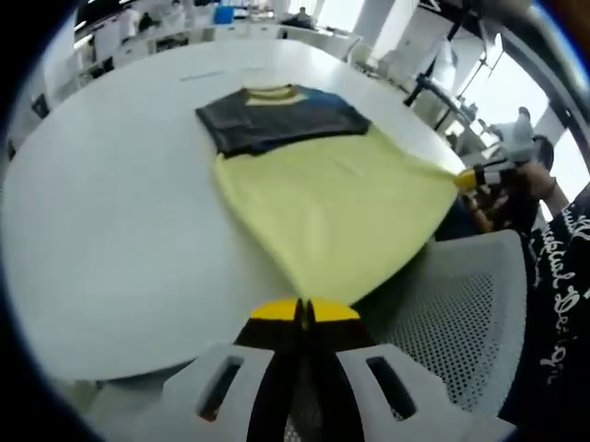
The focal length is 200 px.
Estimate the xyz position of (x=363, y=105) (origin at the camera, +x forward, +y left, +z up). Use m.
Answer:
(0.448, -0.165, 0.300)

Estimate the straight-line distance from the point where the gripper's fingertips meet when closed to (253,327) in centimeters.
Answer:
4.9

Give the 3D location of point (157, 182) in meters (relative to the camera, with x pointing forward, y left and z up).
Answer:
(0.200, 0.187, 0.044)

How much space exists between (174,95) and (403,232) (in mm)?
507

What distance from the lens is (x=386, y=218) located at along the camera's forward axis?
0.225 meters

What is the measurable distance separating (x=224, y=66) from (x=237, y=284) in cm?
59.3

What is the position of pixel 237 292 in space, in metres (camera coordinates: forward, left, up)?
(0.169, 0.061, -0.072)

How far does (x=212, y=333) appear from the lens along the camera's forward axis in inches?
5.63

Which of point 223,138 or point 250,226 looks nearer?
point 250,226

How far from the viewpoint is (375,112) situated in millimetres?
444

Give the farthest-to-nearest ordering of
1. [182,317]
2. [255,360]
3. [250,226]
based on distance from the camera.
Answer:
1. [250,226]
2. [182,317]
3. [255,360]

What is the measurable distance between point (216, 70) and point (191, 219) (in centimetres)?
48.1

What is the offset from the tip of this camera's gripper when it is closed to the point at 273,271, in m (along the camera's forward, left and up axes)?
(0.064, 0.026, -0.003)

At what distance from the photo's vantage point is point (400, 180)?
0.279 metres

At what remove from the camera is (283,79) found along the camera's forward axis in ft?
1.384

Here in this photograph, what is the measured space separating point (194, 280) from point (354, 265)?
157 millimetres

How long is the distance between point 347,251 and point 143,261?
0.712 ft

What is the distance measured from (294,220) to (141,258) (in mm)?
177

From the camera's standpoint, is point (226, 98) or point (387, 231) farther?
point (226, 98)

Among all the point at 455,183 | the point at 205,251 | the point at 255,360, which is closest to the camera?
the point at 255,360

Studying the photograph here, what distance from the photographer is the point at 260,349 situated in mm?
63

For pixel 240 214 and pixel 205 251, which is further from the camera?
pixel 240 214

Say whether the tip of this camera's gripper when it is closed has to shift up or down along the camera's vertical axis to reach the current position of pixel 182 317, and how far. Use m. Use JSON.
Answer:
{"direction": "down", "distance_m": 0.044}

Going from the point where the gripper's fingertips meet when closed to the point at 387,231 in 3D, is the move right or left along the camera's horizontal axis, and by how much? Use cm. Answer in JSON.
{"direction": "right", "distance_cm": 10.2}

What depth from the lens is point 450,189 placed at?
10.88 inches

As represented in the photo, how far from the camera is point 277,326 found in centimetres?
8.0

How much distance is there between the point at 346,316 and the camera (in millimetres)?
88
